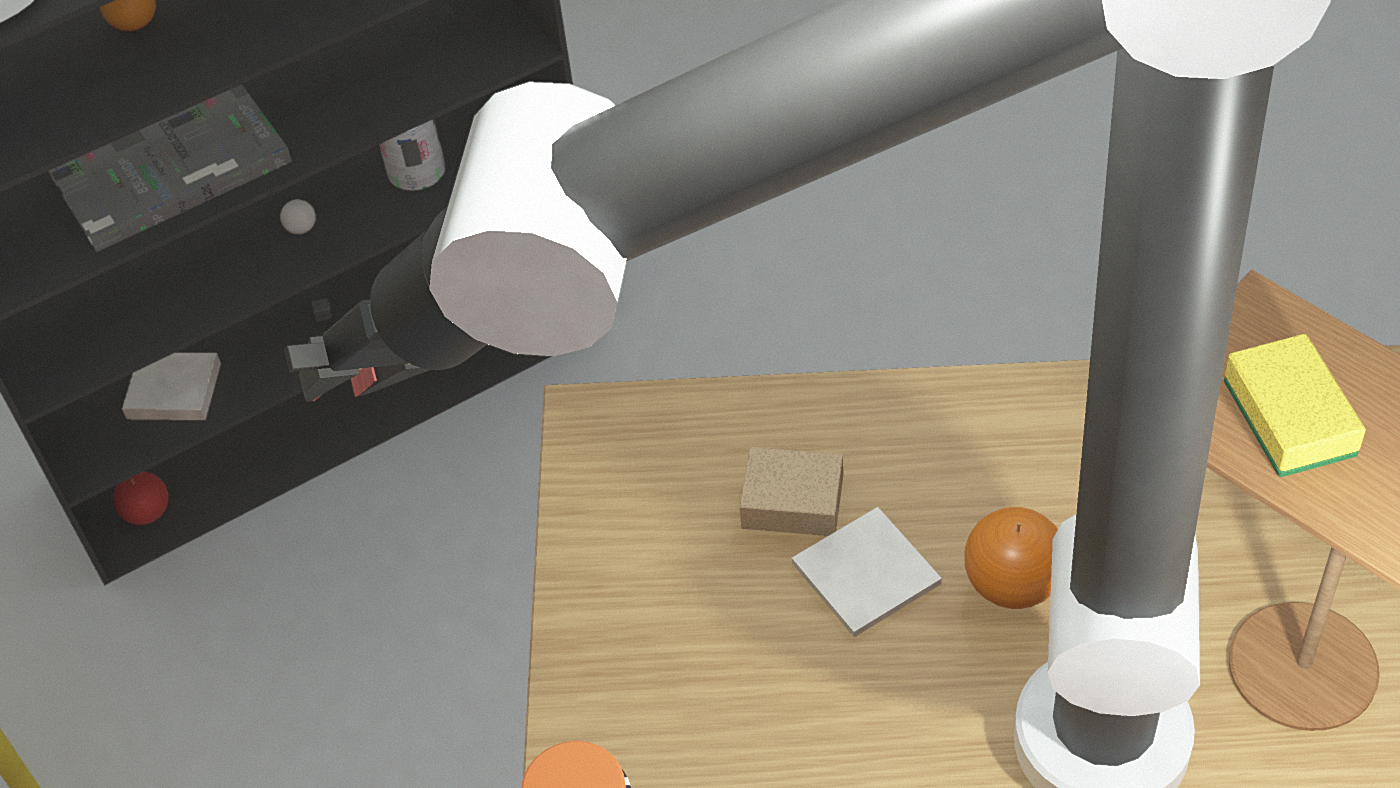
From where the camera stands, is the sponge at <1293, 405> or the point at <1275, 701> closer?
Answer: The sponge at <1293, 405>
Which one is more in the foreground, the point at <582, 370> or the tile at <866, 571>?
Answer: The tile at <866, 571>
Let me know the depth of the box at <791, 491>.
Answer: 1.68 meters
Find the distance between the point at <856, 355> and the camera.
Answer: 2.83 meters
